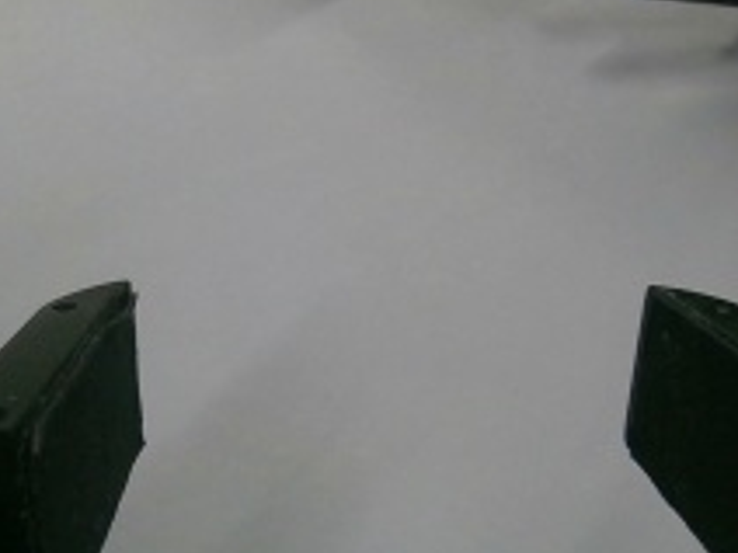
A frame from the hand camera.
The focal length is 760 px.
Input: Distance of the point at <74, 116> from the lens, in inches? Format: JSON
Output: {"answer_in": 8.5}
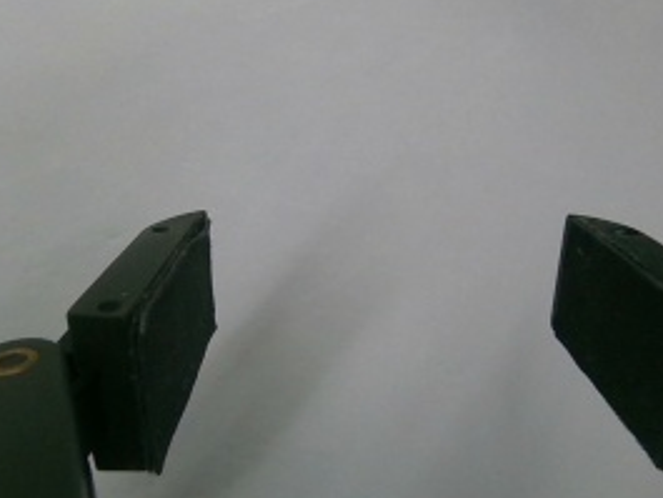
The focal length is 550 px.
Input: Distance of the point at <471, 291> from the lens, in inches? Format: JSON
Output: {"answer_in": 6.4}
